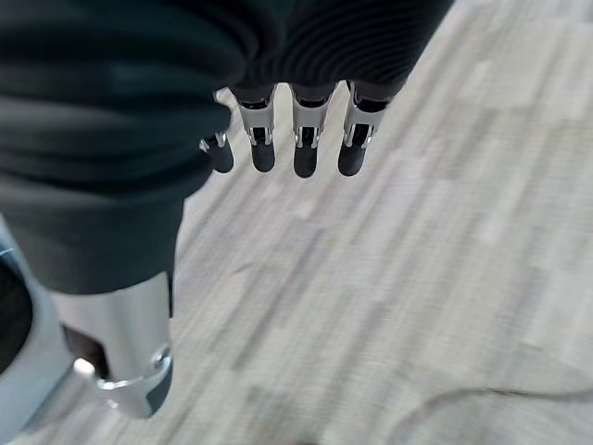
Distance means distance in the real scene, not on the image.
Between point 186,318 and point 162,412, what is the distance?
19.7 cm

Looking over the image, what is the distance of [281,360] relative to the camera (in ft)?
2.03

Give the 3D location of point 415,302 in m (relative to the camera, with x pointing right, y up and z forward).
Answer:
(0.275, -0.139, 0.601)

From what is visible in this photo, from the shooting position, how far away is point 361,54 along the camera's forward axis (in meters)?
0.07

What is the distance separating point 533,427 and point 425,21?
69.7cm

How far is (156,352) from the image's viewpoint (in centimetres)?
7.3

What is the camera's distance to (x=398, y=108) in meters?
0.75

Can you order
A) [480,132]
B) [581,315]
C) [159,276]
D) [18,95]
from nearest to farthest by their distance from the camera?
[18,95] → [159,276] → [581,315] → [480,132]

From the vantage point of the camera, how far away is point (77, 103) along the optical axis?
0.04 m

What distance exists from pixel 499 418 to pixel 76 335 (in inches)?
27.06

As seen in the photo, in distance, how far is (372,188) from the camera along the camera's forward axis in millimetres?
698

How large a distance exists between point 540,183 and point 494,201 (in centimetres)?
10.2

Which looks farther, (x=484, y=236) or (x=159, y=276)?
(x=484, y=236)

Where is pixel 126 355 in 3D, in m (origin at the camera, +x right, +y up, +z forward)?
(-0.034, -0.027, 0.066)

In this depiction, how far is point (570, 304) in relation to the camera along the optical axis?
541 mm

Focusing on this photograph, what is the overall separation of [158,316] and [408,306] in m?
0.62

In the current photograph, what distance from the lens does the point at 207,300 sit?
0.70 m

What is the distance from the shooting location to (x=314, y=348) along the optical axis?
61.3 cm

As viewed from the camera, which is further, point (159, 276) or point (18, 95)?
point (159, 276)

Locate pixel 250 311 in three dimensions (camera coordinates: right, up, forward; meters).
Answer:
(-0.070, -0.175, 0.666)

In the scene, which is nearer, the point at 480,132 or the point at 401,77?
the point at 401,77

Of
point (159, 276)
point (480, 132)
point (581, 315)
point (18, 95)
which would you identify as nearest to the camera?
point (18, 95)

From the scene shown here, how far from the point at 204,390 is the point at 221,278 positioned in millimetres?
243
